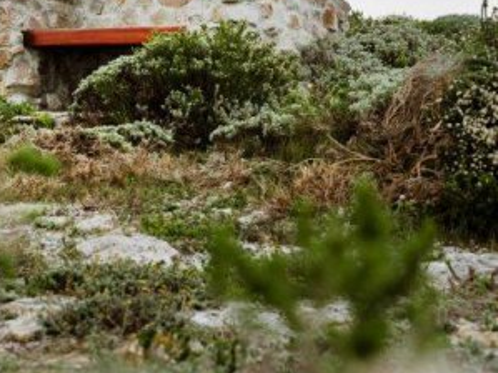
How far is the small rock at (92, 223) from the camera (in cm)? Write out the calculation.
Opposite edges: (73, 226), (116, 219)
Actual size ≈ 26.0 cm
Size in pixels = √((116 − 73)² + (226 − 219)²) = 44 px
Focal length ≈ 1310 px
Depth = focal length × actual size / size in pixels = 1310 × 26.0 / 44 = 774.1 cm
